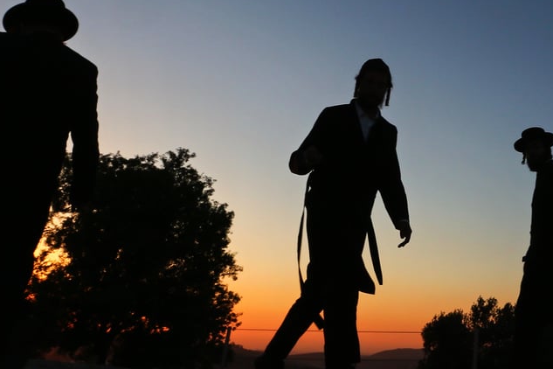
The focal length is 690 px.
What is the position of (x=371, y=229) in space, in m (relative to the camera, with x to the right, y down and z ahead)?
(0.62, 0.29, 4.44)

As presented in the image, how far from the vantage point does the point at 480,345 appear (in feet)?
122

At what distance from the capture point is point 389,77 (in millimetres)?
4646

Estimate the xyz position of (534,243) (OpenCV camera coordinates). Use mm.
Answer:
(2077, 476, 5381)

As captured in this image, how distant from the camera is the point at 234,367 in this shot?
81.9ft

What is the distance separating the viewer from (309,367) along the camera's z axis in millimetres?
9305

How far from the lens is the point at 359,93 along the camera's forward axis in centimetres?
466

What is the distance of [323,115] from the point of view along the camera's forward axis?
463cm

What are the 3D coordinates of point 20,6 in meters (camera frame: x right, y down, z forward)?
(-1.27, -0.89, 3.56)

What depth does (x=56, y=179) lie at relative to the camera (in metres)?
3.46

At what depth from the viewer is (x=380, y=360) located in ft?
49.6

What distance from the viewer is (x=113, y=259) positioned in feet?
91.2
